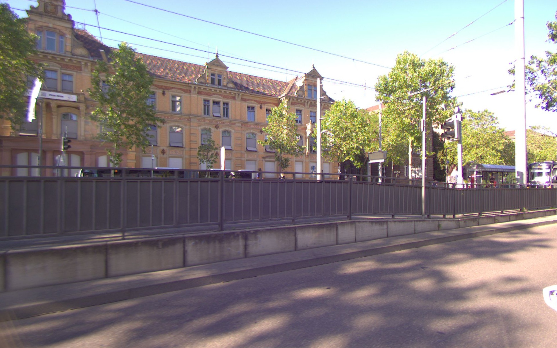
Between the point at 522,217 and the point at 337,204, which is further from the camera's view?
the point at 522,217

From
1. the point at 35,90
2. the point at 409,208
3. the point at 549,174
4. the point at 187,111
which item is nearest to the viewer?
the point at 409,208

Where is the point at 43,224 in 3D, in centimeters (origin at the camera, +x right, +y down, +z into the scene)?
(-295, 58, 356)

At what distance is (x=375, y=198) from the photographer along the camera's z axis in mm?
6627

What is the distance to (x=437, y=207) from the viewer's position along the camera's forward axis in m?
7.77

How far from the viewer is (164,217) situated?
13.9 ft

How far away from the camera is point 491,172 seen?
35763mm

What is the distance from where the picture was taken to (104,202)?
3.86 m

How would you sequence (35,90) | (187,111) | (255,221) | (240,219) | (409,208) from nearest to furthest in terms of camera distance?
(240,219) < (255,221) < (409,208) < (35,90) < (187,111)

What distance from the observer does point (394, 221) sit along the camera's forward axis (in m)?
6.67

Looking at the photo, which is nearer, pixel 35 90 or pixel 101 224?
pixel 101 224

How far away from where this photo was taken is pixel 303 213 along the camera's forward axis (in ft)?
18.2

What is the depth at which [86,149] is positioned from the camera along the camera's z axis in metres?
31.2

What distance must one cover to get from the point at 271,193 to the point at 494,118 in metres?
62.1

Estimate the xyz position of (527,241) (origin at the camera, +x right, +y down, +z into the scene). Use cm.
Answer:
(575, 146, 664)

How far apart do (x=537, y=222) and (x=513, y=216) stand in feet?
2.12

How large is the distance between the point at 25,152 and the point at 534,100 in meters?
43.7

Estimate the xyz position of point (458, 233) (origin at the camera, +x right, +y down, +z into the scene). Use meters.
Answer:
(4.48, 1.37, 7.17)

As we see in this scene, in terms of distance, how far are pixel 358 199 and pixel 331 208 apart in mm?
803

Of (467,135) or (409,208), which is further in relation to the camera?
(467,135)

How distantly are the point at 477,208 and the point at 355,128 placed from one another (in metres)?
24.9

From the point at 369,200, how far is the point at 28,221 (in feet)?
19.4

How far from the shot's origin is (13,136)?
92.7ft
